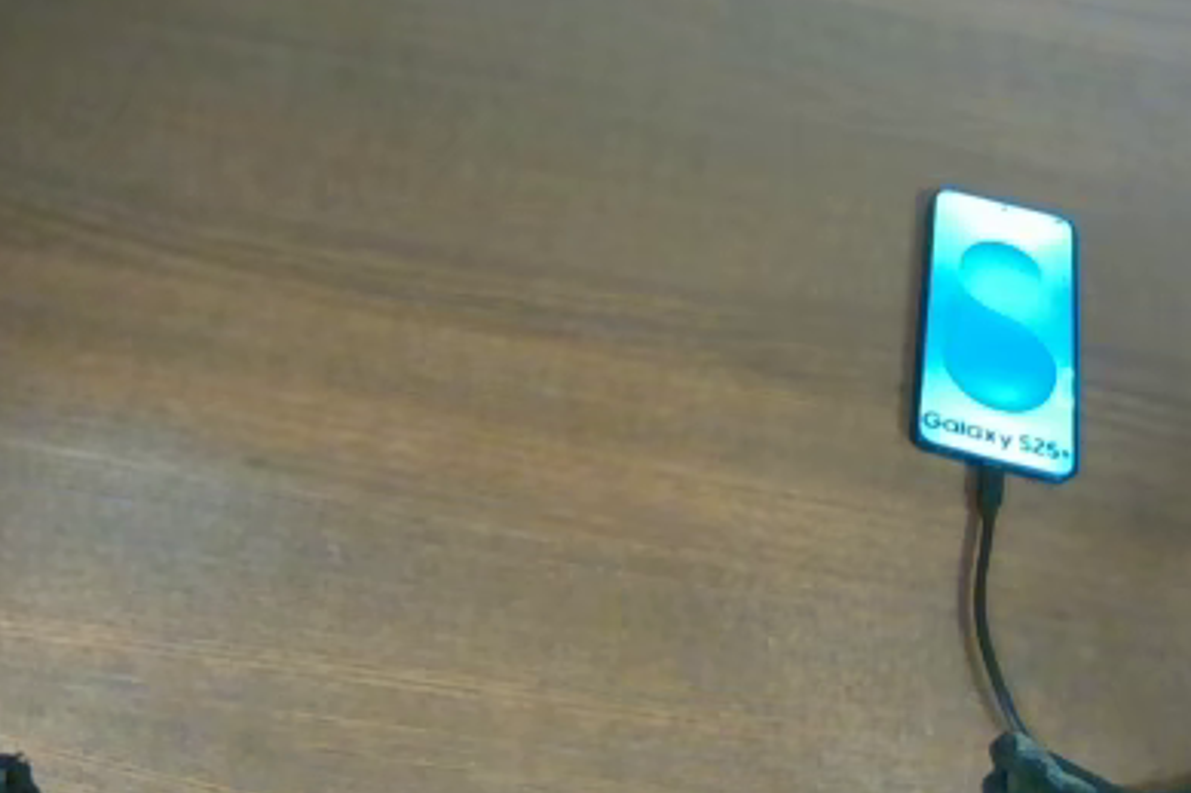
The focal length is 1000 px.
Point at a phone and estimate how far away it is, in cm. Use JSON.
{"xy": [996, 417], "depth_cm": 45.7}
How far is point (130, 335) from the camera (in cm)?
43.9
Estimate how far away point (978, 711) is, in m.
0.403
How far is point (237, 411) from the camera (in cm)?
42.8
